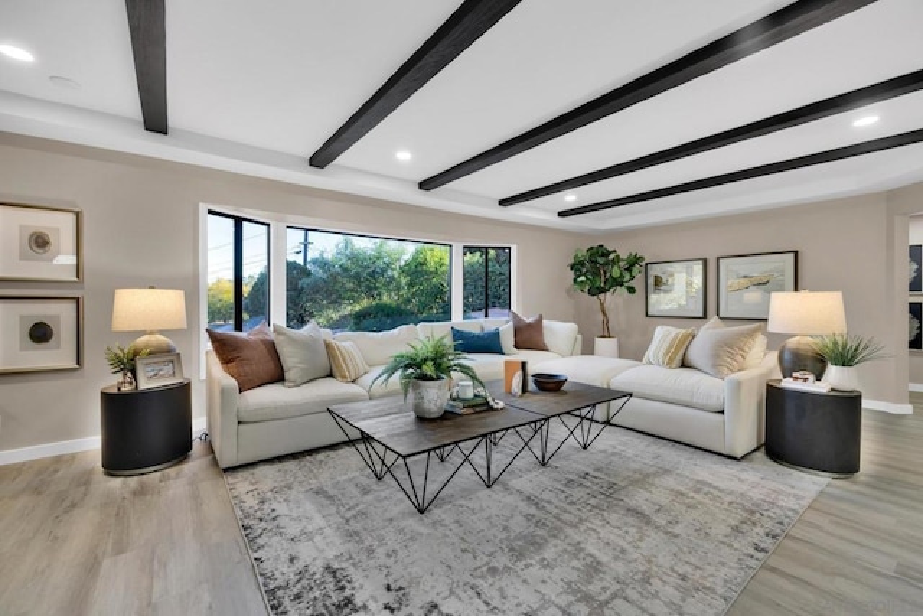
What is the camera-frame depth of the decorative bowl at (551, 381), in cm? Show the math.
Edge pixels: (531, 378), (567, 381)
True size across the view ≈ 26.5 cm
Size in pixels = √((567 - 531)² + (381 - 378)²) = 36 px
Focal length ≈ 400 px
Depth = focal length × true size / size in pixels = 400 × 26.5 / 36 = 294.4 cm
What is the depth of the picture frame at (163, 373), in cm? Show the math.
Edge pixels: (135, 374), (183, 367)
True size across the view ≈ 33.3 cm
Size in pixels = √((183 - 135)² + (374 - 367)²) = 49 px
Depth = focal length × true size / size in pixels = 400 × 33.3 / 49 = 271.8 cm
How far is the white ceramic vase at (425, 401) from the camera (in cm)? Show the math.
Edge pixels: (406, 398), (449, 397)
True size across the view ≈ 25.4 cm
Size in pixels = √((449 - 406)² + (398 - 397)²) = 43 px
Depth = focal length × true size / size in pixels = 400 × 25.4 / 43 = 236.3 cm
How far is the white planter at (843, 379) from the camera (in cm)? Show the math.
Edge pixels: (821, 378), (859, 382)
True size across the view ≈ 25.2 cm
Size in pixels = √((859 - 821)² + (382 - 378)²) = 38 px
Depth = focal length × true size / size in pixels = 400 × 25.2 / 38 = 265.3 cm
